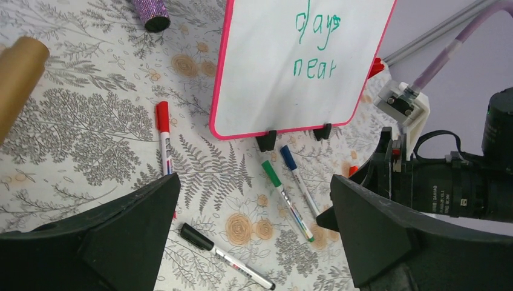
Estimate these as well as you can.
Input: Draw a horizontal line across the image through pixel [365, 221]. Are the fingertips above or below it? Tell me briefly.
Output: In the image, the fingertips are above pixel [365, 221].
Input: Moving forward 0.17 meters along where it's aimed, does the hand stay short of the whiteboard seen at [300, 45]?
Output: Yes.
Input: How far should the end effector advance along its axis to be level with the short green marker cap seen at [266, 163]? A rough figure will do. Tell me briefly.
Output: Close to 0.14 meters.
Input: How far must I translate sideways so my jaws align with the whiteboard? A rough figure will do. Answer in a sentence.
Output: I'd say 0.06 meters to the right.
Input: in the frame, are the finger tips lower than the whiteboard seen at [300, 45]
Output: Yes.
